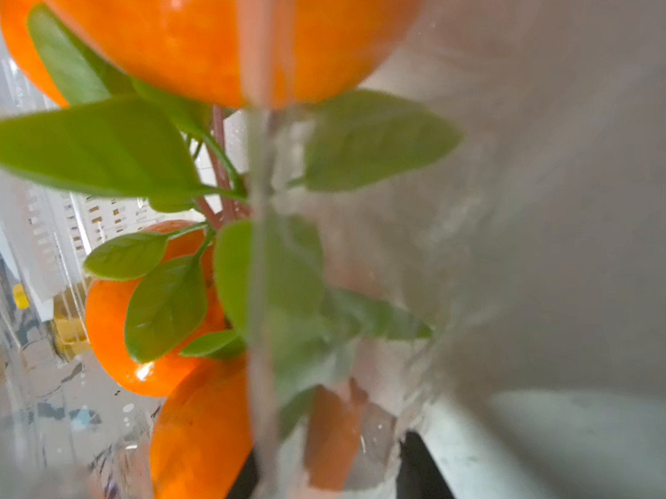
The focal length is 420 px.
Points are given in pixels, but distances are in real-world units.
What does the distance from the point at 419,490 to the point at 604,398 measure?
3.5 cm

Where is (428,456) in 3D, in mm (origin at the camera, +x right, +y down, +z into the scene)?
(19, 39, 88)

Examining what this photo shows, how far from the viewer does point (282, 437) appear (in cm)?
9.3

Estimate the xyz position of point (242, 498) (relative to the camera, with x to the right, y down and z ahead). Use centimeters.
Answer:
(-1.6, 4.0, 7.7)

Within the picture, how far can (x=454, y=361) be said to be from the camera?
0.340 feet

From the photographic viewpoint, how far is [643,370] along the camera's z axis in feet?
0.214

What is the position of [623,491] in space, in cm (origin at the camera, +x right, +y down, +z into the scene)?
(4.9, 3.8, 7.3)

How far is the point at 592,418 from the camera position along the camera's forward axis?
7.5 centimetres

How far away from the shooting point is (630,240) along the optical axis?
0.201 ft

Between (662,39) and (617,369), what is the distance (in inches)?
1.83

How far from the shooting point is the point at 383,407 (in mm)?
111

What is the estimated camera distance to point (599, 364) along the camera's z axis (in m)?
0.071

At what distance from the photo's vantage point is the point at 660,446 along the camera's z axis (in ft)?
0.217

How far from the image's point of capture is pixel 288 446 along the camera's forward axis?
3.73 inches
